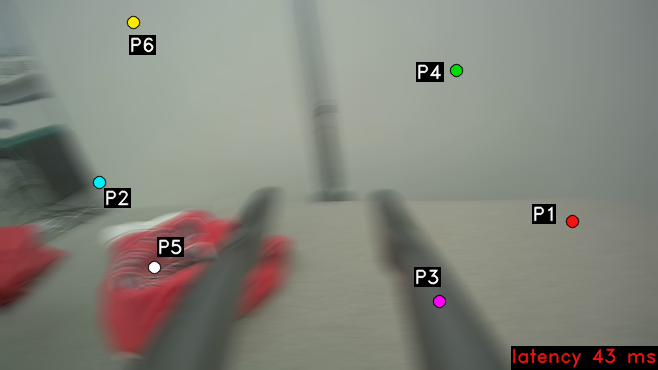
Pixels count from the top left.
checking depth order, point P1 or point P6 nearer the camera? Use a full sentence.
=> Of point P1 and point P6, the lower depth value goes to point P1.
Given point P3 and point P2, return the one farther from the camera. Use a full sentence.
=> Comparing how far point P3 and point P2 are from the camera, the farther is point P2.
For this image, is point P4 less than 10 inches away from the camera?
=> No.
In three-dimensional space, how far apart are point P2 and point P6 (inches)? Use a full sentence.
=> As the crow flies, point P2 to point P6 is 27.3 inches.
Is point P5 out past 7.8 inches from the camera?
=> Yes.
